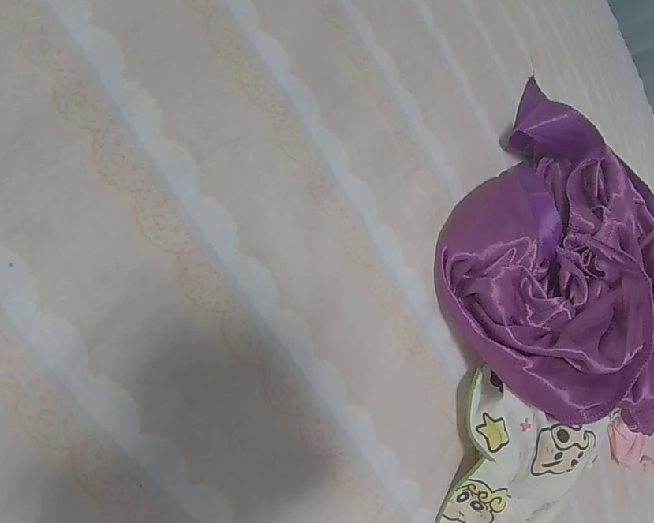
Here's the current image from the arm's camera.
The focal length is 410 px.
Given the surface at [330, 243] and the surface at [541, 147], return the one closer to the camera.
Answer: That's the surface at [330, 243].
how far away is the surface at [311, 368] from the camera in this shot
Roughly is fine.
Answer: It's roughly 7 inches from the lens.
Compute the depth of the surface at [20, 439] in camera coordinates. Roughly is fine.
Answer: Close to 4 inches.
